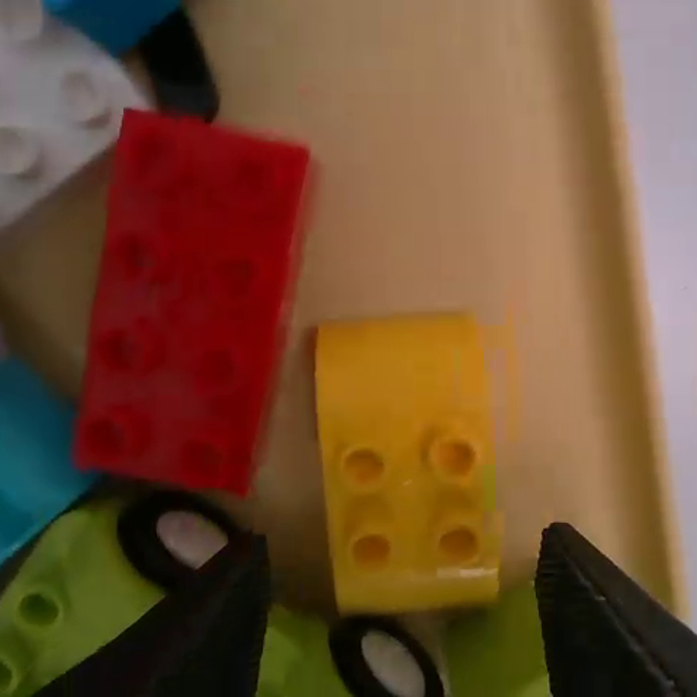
depth at the red block ... 10 cm
sideways move to the red block ... 4 cm left
gripper-frame vertical shift to the red block ... 4 cm up
